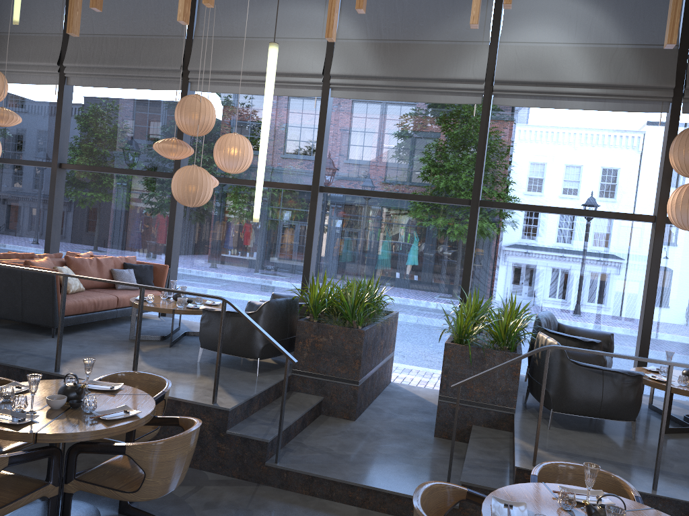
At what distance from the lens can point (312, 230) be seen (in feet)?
25.7

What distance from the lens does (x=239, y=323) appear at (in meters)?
5.77

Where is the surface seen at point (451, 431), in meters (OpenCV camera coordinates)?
(1.00, 1.62, 5.58)

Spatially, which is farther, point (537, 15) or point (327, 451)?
point (537, 15)

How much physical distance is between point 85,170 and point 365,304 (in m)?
5.28

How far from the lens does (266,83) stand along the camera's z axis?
3392 millimetres

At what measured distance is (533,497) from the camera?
3.07 metres

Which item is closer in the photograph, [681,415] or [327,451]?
[327,451]

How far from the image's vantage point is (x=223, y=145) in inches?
272

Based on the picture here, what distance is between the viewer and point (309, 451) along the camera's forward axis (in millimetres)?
4920

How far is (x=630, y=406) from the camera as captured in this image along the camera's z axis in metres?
4.92

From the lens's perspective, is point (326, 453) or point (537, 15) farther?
point (537, 15)

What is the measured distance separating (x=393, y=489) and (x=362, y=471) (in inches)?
13.9

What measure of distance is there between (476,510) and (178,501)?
209 centimetres

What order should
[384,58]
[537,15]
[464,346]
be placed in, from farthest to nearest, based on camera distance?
[384,58] > [537,15] > [464,346]

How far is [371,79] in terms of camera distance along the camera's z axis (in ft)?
24.9

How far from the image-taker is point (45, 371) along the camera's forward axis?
513cm

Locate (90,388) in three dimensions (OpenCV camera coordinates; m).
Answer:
(-1.72, 0.89, 4.04)

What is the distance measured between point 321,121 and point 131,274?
3237mm

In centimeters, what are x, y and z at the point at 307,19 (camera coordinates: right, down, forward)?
(-48, -314, 784)

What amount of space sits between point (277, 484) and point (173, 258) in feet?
15.3

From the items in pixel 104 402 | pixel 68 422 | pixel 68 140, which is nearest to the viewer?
pixel 68 422

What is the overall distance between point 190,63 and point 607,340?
6.43 metres
